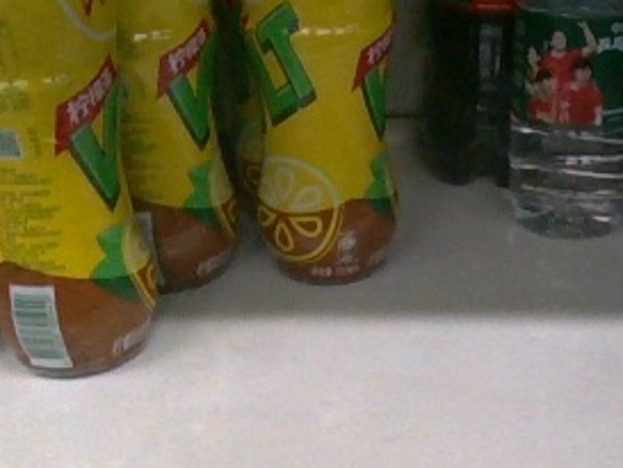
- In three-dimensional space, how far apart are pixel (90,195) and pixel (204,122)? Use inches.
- Approx. 3.3 in
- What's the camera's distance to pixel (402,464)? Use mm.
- Approx. 325 mm
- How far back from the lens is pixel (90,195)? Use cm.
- Approx. 35.5 cm
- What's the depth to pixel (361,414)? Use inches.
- Approx. 13.9 in
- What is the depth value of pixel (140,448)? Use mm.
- Approx. 341 mm
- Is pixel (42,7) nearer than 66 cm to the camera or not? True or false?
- True
